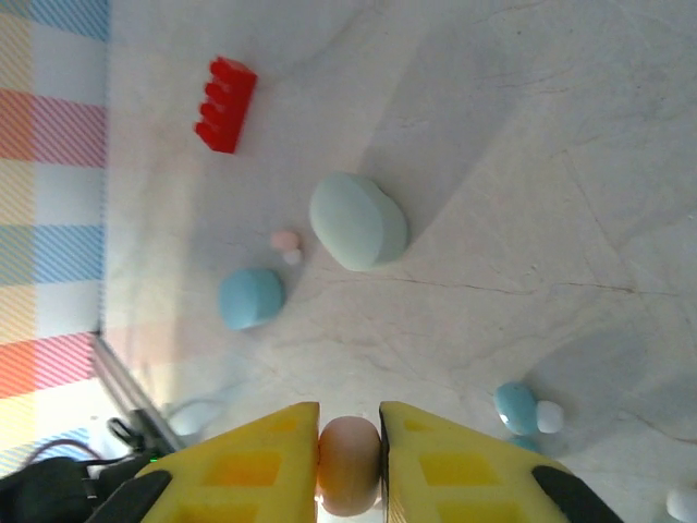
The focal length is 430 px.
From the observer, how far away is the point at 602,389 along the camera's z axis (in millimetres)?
163

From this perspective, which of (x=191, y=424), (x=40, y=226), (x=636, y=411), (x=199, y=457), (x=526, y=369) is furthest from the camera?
(x=40, y=226)

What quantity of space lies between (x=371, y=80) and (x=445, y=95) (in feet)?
0.167

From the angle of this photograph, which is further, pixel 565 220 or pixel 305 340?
pixel 305 340

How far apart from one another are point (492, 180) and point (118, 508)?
17.9 cm

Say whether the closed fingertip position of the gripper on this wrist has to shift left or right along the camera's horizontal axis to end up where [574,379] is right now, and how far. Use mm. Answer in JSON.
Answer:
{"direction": "right", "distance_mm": 91}

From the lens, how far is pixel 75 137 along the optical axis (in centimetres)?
60.0

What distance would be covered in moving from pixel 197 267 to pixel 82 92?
15.09 inches

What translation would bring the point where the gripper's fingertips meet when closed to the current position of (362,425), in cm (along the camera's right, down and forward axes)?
(0.2, 0.0, -0.2)

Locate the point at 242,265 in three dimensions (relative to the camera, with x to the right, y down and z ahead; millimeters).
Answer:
(-81, 2, 344)

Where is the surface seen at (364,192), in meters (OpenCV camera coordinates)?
(0.010, -0.035, 0.213)

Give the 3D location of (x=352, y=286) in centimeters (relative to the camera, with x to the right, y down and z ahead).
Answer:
(0.5, 1.4, 25.6)

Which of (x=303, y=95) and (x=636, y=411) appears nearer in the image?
(x=636, y=411)

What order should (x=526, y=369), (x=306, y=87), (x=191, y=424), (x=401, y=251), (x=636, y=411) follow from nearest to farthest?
(x=636, y=411) → (x=526, y=369) → (x=401, y=251) → (x=306, y=87) → (x=191, y=424)

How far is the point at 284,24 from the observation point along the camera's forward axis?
289 millimetres

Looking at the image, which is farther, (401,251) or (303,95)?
(303,95)

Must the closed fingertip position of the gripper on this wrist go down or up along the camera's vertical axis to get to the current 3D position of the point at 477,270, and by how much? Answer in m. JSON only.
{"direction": "up", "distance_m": 0.031}

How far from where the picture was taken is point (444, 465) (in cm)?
7.0

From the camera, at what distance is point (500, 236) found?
0.619ft

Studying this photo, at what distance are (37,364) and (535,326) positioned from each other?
0.726 m

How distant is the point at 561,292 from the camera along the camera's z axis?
6.75 inches

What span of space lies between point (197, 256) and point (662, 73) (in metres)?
0.358

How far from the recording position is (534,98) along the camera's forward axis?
0.175 metres

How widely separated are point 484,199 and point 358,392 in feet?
0.444

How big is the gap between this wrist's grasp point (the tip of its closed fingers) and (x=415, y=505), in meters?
0.038

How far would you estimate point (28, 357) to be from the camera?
2.075 ft

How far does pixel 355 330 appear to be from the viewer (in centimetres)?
25.6
